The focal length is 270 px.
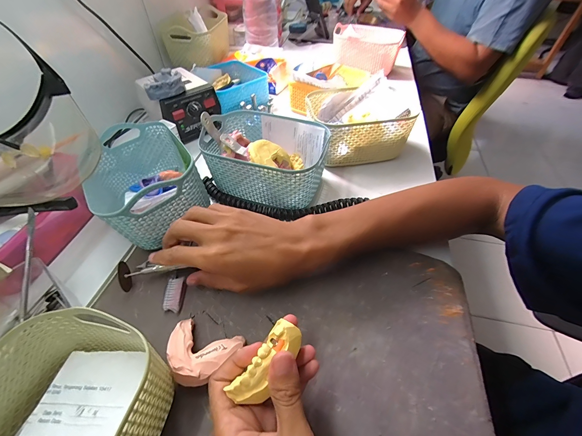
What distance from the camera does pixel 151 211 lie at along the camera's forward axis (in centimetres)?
28.6

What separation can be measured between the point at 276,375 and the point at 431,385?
155mm

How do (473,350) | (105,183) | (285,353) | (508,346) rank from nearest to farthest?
(285,353) → (473,350) → (105,183) → (508,346)

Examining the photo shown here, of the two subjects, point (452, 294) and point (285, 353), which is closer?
point (285, 353)

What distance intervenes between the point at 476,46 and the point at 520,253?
77.1 centimetres

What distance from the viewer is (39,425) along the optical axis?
0.19 m

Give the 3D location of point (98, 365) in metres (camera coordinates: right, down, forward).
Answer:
(-0.158, 0.122, 0.222)

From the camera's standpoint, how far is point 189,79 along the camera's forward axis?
48.7cm

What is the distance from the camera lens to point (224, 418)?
0.18 metres

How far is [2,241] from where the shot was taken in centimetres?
27.6

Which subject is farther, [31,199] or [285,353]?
[31,199]

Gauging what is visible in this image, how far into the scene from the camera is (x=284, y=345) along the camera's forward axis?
196mm

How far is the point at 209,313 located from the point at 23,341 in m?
0.14

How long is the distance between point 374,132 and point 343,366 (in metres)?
0.31

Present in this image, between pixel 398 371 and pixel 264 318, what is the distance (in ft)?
0.45

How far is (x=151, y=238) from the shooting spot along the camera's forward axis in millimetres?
311

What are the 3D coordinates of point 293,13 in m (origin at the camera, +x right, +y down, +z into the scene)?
(0.011, -0.820, 1.082)

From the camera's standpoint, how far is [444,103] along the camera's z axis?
0.97 m

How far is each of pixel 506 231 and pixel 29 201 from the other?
496mm

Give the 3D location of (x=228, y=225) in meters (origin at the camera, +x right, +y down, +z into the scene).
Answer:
(-0.059, 0.008, 0.259)

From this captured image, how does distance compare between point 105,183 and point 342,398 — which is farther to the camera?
point 105,183

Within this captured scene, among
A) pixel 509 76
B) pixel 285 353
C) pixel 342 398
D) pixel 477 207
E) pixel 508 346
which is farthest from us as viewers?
pixel 508 346

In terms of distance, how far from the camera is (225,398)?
0.19 metres
